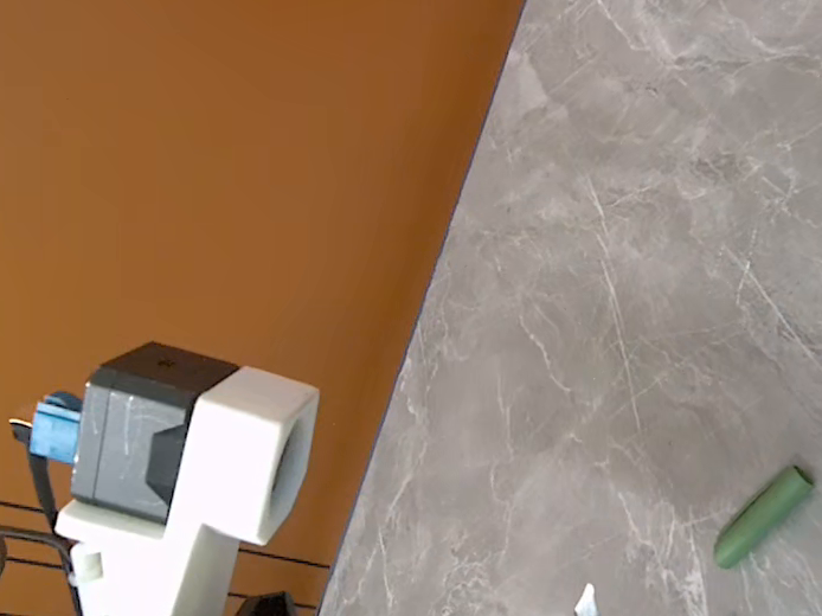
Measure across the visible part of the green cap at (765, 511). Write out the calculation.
Physical size ≈ 6.0 cm
Edge pixels: (714, 562), (807, 472)
Size in pixels = sqrt((807 - 714)^2 + (562 - 472)^2) = 129 px
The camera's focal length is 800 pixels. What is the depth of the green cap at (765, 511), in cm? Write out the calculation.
Distance = focal length * physical size / size in pixels = 800 * 6.0 / 129 = 37.2 cm
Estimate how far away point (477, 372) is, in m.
0.59
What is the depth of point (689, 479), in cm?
42.1
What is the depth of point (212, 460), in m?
0.17
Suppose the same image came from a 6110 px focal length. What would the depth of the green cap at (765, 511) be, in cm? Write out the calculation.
Distance = focal length * physical size / size in pixels = 6110 * 6.0 / 129 = 284.2 cm
